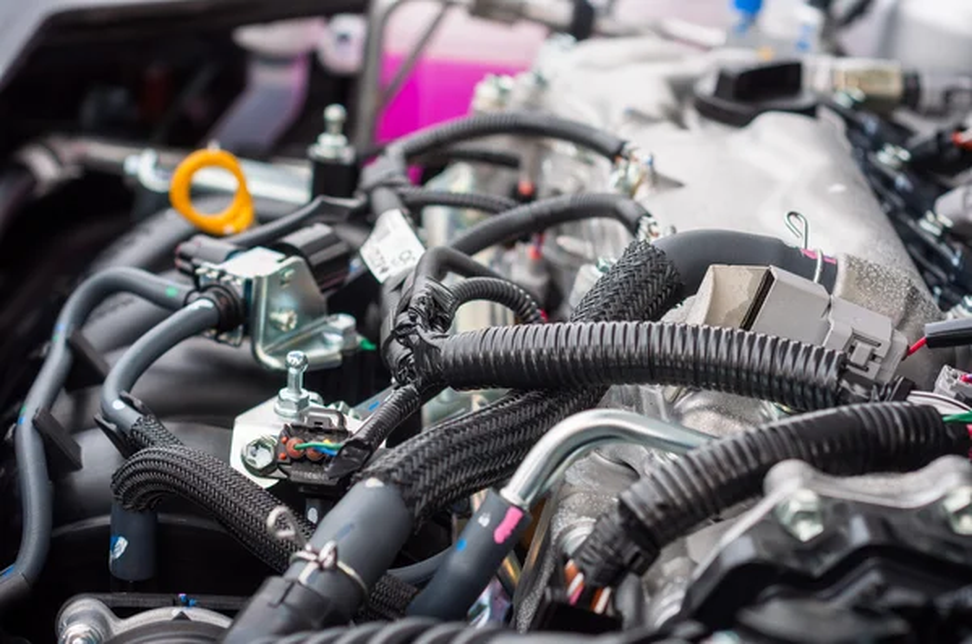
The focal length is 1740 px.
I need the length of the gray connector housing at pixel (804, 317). 0.090 m.
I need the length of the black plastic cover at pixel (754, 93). 0.074 m.
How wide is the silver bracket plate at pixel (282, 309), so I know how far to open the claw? 0.049 m.
